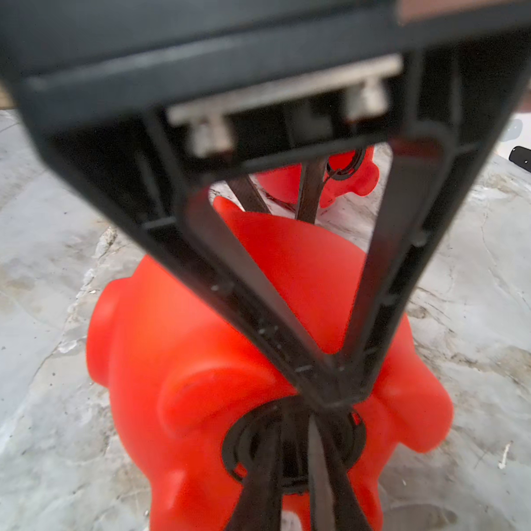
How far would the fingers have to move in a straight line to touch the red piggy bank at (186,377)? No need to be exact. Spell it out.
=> Five centimetres.
